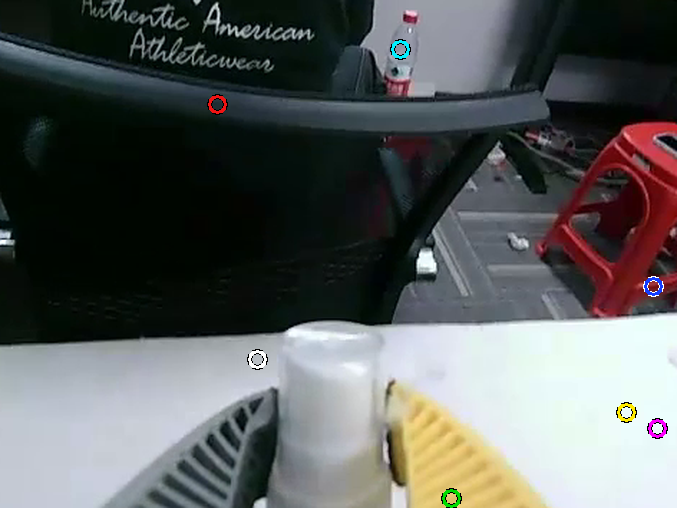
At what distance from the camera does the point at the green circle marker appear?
3.7 in
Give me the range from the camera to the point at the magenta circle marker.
21.0 in
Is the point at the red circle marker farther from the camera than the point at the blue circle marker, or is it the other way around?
The point at the blue circle marker
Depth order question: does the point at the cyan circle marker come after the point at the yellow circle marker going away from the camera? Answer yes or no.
Yes
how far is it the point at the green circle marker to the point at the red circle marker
14.7 in
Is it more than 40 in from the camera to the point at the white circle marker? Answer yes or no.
No
